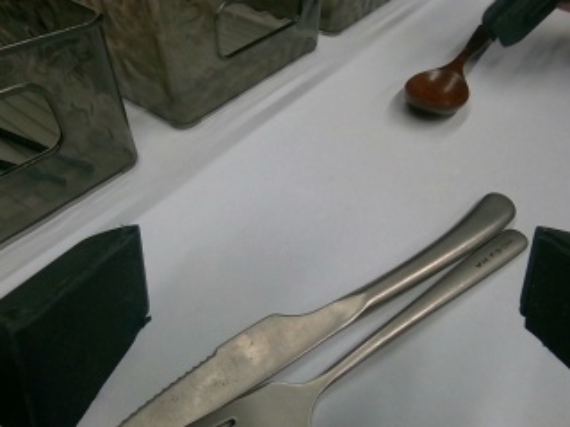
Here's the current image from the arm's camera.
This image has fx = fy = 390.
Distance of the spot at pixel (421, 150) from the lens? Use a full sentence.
The distance between the lens and the spot at pixel (421, 150) is 9.1 in.
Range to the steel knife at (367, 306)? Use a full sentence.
In this image, the depth of the steel knife at (367, 306) is roughly 6.2 in.
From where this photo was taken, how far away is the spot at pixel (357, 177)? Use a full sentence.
The z-distance from the camera to the spot at pixel (357, 177) is 8.4 in.
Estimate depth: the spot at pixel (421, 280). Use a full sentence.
From the viewpoint of this photo, the spot at pixel (421, 280) is 6.6 in away.
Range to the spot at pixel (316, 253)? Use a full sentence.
The spot at pixel (316, 253) lies at roughly 7.0 in from the camera.
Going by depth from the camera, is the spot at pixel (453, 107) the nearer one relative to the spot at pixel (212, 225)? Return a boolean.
false
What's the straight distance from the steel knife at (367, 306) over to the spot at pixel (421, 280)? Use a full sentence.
The steel knife at (367, 306) and the spot at pixel (421, 280) sit about 1.1 in from each other.
